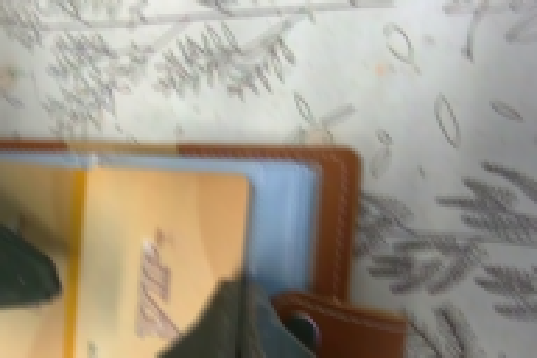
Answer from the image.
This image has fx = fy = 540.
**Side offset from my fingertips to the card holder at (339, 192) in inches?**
right 1.0

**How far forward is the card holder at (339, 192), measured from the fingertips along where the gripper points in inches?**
0.7

